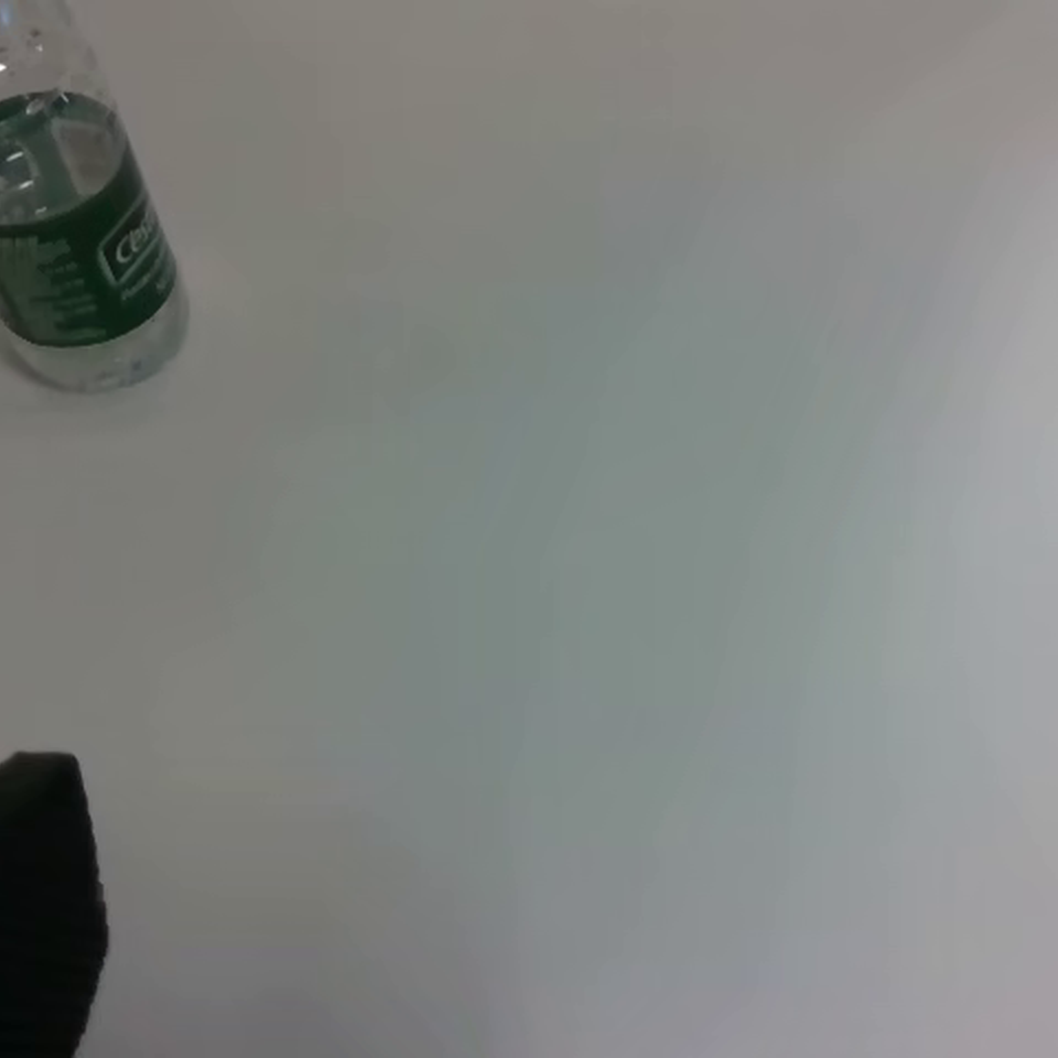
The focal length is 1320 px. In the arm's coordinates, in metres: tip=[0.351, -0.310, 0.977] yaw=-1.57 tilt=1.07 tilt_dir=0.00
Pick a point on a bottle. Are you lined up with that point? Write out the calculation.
Bottle: at (5, 104)
Where the gripper would land if lowered vertically: below the image
Gap right in the image ≈ -0.166 m
Gap up in the image ≈ 0.274 m
Image right, in the arm's axes = (cos(yaw), sin(yaw)) = (cos(-1.57), sin(-1.57)) = (0.001, -1.000)
Image up, in the arm's axes = (-sin(yaw), cos(yaw)) = (1.000, 0.001)
Move = gap right × image right + gap up × image up = -0.166 × (0.001, -1.000) + 0.274 × (1.000, 0.001) = (0.274, 0.166) m
New position = tip + move = (0.351, -0.310) + (0.274, 0.166) = (0.625, -0.144) m
Length of the move = √(0.274² + 0.166²) = 0.320 m
Lined up (within 0.02 m)? 0.320 ≥ 0.02, so no
